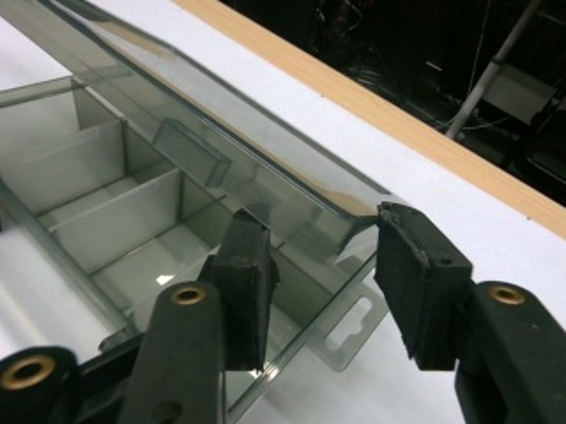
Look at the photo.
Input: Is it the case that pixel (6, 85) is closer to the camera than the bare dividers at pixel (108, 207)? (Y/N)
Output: N.
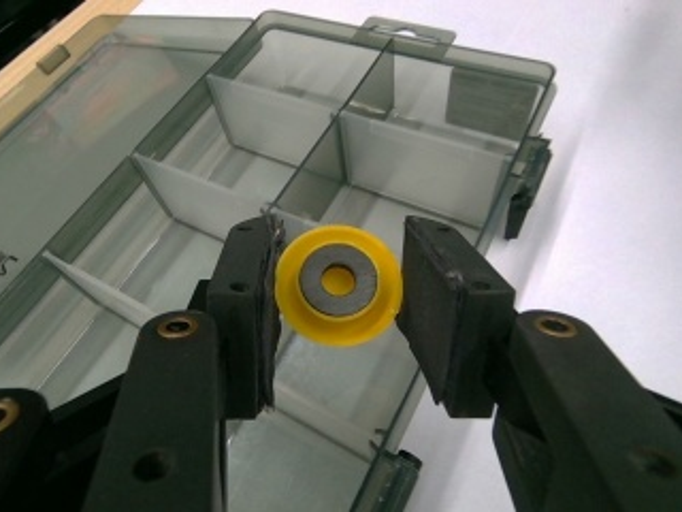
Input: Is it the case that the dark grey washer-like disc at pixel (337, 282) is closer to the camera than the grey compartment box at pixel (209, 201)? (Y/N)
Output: Y.
